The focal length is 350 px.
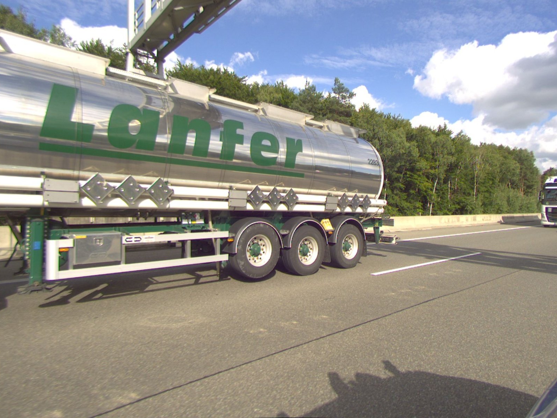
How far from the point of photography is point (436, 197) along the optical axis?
64.9m

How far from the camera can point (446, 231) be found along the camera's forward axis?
19697mm

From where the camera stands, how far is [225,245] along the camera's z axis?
328 inches

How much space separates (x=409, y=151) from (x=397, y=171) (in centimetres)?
625

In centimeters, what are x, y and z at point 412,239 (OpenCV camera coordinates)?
(592, 131, 1505)

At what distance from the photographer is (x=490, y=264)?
28.6 feet

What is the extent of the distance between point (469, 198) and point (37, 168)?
82956 millimetres

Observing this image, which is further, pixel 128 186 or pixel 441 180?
pixel 441 180

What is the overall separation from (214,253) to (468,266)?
6.20 m

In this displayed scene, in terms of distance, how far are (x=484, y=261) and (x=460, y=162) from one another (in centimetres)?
6911

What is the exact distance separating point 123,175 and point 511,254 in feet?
36.7

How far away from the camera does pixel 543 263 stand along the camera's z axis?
883 cm

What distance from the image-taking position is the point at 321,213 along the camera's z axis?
873 centimetres

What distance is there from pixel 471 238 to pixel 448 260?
26.7ft

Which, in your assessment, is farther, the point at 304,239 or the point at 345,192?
the point at 345,192

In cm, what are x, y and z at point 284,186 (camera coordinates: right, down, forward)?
(13, -46, 725)

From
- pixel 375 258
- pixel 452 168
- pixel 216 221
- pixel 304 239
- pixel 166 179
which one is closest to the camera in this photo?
pixel 166 179

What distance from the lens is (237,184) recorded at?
6559 mm

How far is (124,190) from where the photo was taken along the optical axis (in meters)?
5.27

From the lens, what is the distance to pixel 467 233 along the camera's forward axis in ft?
60.2

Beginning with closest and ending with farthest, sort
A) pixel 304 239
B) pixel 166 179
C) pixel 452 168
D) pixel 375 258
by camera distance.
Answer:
pixel 166 179, pixel 304 239, pixel 375 258, pixel 452 168

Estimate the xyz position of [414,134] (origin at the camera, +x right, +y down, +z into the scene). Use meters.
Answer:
(23.96, -12.57, 59.99)

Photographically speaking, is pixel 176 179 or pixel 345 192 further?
pixel 345 192
